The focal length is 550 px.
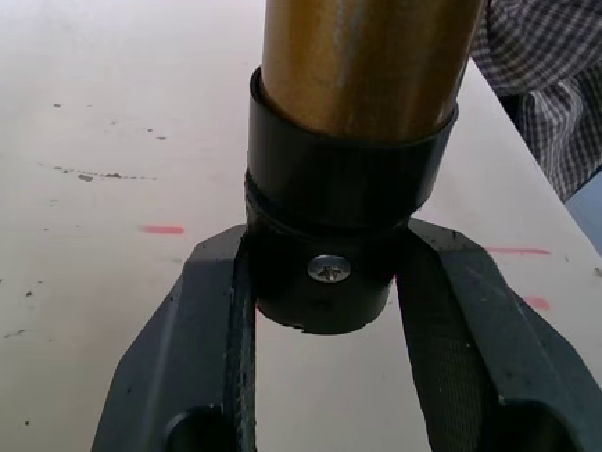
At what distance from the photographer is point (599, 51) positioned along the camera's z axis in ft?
2.058

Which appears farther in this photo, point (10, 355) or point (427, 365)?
point (10, 355)

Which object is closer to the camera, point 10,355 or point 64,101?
point 10,355

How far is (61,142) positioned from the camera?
164 millimetres

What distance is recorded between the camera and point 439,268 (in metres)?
0.077

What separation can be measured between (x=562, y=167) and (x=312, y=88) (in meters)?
0.820

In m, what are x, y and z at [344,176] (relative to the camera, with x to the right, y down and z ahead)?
(0.006, -0.007, 0.073)

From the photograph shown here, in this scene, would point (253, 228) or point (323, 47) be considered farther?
point (253, 228)

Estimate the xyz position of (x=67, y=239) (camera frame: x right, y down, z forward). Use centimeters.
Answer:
(-6.1, 0.4, 13.9)

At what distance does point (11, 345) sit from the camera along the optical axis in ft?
0.385

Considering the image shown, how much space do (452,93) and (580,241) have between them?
0.140m

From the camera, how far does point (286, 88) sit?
70 millimetres

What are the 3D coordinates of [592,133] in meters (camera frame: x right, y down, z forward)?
(0.395, -0.125, 0.746)

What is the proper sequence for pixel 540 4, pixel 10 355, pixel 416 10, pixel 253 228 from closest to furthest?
pixel 416 10 → pixel 253 228 → pixel 10 355 → pixel 540 4

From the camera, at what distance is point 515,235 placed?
0.609 ft

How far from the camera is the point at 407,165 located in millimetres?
74

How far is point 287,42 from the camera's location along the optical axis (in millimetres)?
67

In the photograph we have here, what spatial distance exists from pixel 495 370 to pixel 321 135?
35 millimetres

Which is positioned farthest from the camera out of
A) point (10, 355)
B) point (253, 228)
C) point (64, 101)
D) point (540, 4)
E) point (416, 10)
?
point (540, 4)

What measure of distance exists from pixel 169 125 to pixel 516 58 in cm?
58.5

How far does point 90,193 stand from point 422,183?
0.349ft

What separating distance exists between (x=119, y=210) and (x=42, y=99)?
5.9 cm

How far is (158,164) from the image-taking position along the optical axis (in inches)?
6.50
